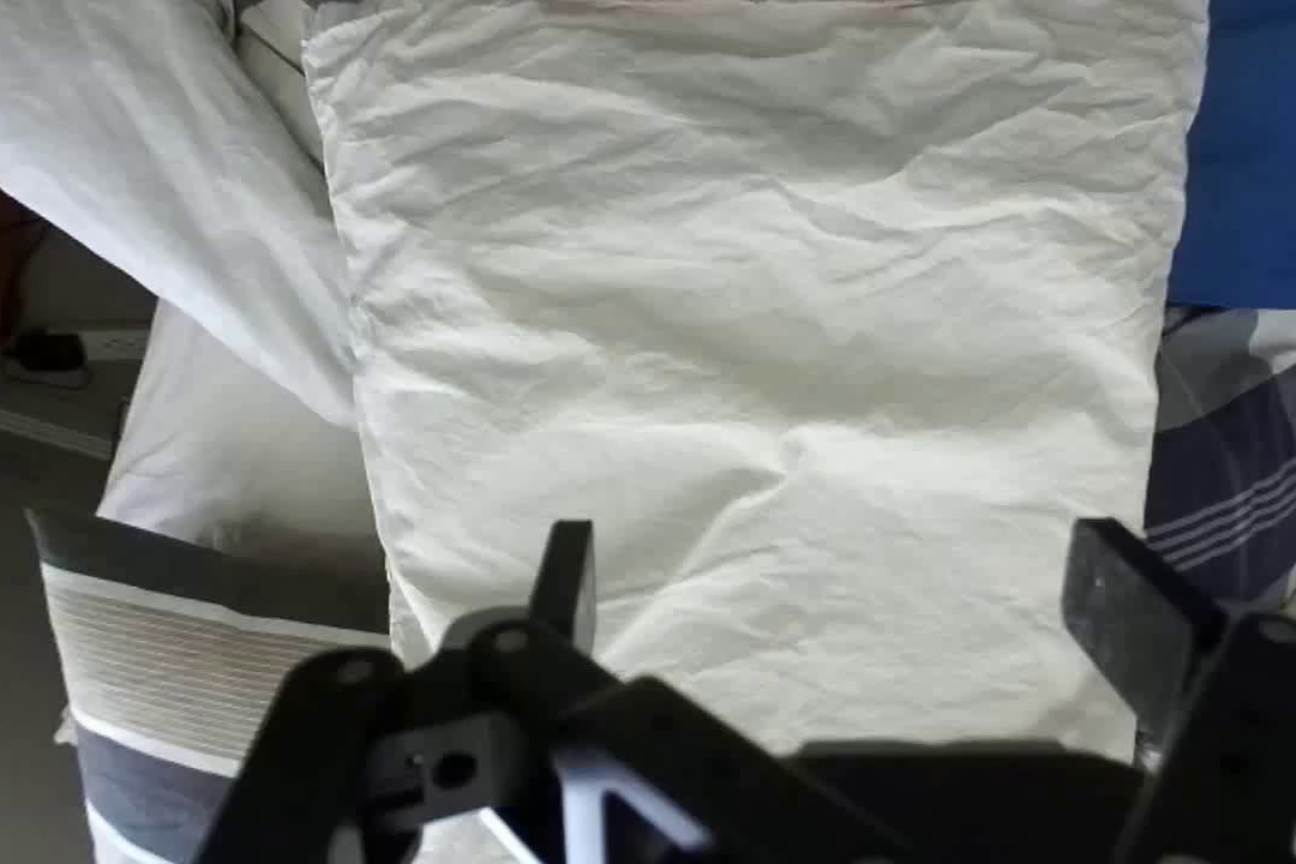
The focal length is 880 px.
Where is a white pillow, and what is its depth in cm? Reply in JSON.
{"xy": [95, 97], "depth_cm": 44.8}
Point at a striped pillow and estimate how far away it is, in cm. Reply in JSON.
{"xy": [186, 622], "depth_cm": 53.8}
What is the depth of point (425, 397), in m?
0.43
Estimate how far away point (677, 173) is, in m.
0.39
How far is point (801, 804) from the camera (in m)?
0.08
